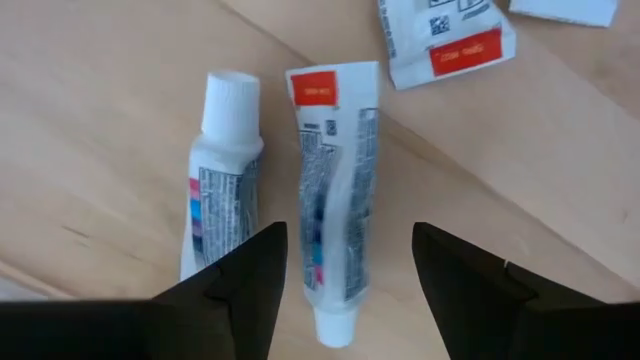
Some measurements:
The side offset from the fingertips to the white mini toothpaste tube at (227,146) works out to 3.8 centimeters to the left.
